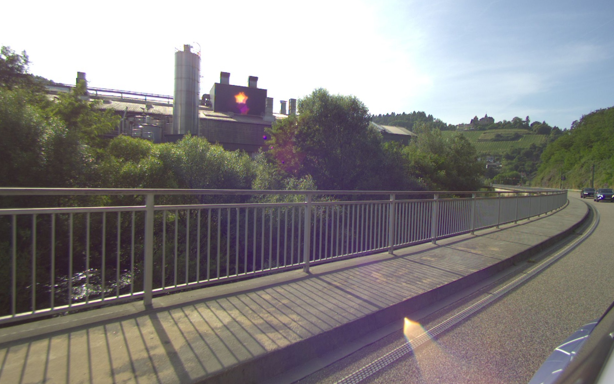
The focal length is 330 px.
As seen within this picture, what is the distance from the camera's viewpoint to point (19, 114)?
1767cm

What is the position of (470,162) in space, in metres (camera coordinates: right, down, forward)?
(34.50, -6.07, 69.93)

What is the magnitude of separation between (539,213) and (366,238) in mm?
13323

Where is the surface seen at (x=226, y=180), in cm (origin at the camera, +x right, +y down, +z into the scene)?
(-572, -78, 2336)

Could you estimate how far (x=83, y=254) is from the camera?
67.5 ft

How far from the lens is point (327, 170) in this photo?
3243 centimetres

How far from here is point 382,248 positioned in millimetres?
26810

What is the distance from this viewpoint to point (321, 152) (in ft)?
107

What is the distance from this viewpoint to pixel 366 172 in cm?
3506

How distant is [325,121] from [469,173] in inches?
1850

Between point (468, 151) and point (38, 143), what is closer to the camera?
point (38, 143)

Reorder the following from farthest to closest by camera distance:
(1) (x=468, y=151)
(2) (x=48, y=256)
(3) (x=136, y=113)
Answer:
(1) (x=468, y=151) → (3) (x=136, y=113) → (2) (x=48, y=256)

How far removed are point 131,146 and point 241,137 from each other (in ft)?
150

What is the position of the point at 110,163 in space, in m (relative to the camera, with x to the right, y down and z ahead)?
(-11.25, -1.56, 18.64)

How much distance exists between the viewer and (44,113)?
67.0ft

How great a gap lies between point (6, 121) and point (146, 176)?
7.24 metres

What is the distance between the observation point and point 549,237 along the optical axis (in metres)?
9.24

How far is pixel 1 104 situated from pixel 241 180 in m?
14.6

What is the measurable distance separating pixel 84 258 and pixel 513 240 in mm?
22279

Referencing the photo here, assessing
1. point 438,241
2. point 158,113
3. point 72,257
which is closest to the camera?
point 438,241

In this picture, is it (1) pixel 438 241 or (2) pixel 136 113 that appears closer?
(1) pixel 438 241

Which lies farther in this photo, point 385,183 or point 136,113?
point 136,113

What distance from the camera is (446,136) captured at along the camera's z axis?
71.5 m
